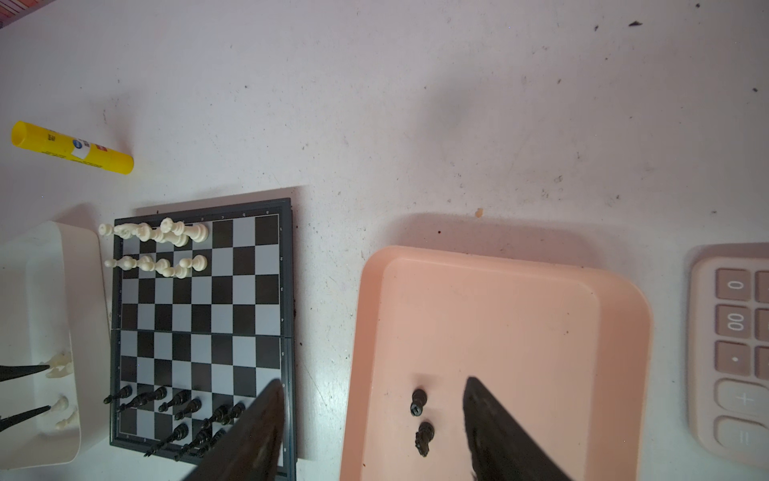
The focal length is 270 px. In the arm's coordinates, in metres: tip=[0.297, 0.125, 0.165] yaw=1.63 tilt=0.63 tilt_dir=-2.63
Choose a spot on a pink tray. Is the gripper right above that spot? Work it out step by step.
Pink tray: at (546, 329)
Where the gripper would land: (421, 317)
Gap right in the picture ≈ 0.096 m
Gap up in the picture ≈ -0.004 m
Picture right, in the arm's axes = (cos(yaw), sin(yaw)) = (cos(1.63), sin(1.63)) = (-0.059, 0.998)
Picture up, in the arm's axes = (-sin(yaw), cos(yaw)) = (-0.998, -0.059)
Move = gap right × picture right + gap up × picture up = 0.096 × (-0.059, 0.998) + (-0.004) × (-0.998, -0.059) = (-0.002, 0.096) m
New position = tip + move = (0.297, 0.125) + (-0.002, 0.096) = (0.295, 0.221) m
Length of the move = √((-0.002)² + 0.096²) = 0.096 m
Lined up (within 0.02 m)? 0.096 ≥ 0.02, so no
